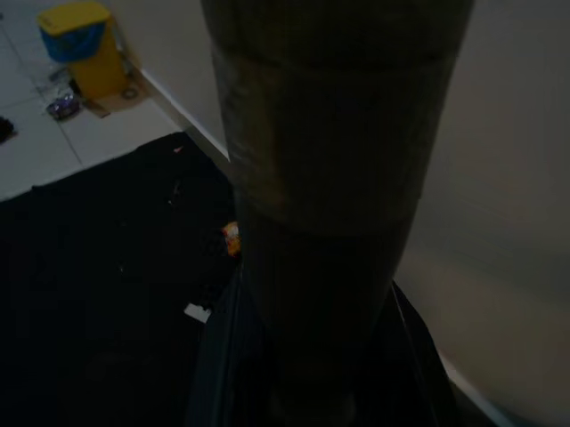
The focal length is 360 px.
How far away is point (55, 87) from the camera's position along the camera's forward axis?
131.4cm

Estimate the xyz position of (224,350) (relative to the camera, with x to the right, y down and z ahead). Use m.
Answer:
(-0.011, 0.024, 0.062)

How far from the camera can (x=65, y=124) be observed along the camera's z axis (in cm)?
117.0

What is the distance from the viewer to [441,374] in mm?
67

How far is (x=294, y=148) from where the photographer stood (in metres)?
0.062

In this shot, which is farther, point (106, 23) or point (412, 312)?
point (106, 23)

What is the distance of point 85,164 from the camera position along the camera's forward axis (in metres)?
1.058

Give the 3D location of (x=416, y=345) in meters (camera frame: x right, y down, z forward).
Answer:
(0.024, 0.025, 0.068)

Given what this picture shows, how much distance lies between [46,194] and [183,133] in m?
0.411

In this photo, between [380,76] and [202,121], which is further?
[202,121]

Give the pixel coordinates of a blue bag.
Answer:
(84, 44)

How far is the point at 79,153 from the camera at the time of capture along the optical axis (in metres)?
1.086

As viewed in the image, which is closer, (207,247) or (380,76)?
(380,76)

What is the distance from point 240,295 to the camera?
2.77 inches

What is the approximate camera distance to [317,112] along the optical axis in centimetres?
5.7

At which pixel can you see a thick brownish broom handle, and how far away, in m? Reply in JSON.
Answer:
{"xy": [330, 178], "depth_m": 0.060}

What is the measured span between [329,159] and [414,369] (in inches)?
1.58
